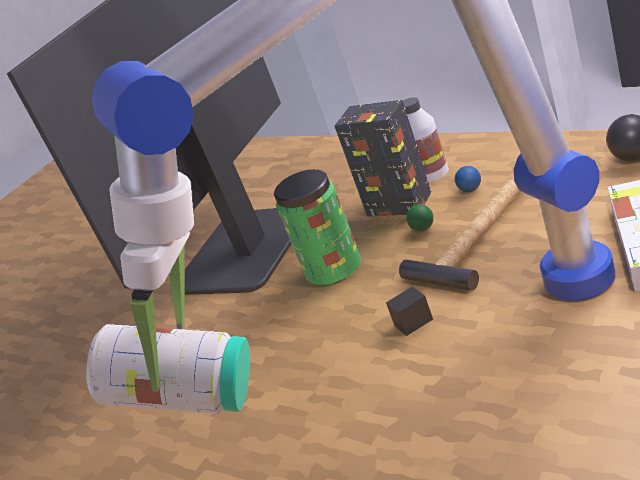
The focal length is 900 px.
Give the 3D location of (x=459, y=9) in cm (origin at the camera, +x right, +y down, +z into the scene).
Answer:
(13.9, -23.0, 89.4)

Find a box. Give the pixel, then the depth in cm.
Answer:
(383, 157), 132.3 cm

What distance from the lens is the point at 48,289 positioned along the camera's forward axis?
156.4 cm

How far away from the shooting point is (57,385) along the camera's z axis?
4.264ft

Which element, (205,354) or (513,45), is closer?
(205,354)

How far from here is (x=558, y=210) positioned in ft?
3.366

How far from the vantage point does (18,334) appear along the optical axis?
146.5 centimetres

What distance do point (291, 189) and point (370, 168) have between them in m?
0.166

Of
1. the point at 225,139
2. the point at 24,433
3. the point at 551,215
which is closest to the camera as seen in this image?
the point at 551,215

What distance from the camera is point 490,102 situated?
11.035 ft

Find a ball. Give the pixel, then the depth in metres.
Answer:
(467, 178), 1.340 metres

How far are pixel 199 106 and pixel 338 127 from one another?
0.205 meters

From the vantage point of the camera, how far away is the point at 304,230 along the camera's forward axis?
48.33 inches

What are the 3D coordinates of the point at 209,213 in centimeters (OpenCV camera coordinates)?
(-19.7, -4.7, 160.2)

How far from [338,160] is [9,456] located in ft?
2.442

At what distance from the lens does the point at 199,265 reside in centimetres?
143.5

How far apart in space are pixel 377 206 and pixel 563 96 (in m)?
1.683

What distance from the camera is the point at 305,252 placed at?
125.2cm

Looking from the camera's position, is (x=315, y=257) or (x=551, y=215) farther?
(x=315, y=257)
